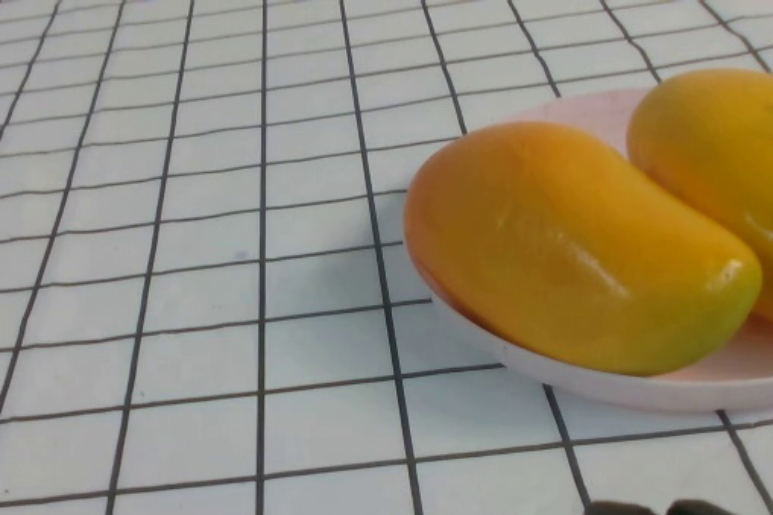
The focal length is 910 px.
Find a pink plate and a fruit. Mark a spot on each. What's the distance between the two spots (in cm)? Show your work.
Pink plate: pixel (747, 375), depth ~ 29.5 cm
Fruit: pixel (538, 231), depth ~ 28.2 cm
Gap in the image plane ~ 8.3 cm
Depth gap = 29.5 - 28.2 = 1.3 cm
Straight-line distance = sqrt(gap in the image plane**2 + depth gap**2) = sqrt(8.3**2 + 1.3**2) = 8.4 cm
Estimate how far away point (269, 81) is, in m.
0.521
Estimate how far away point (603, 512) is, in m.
0.108
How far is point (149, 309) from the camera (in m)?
0.380
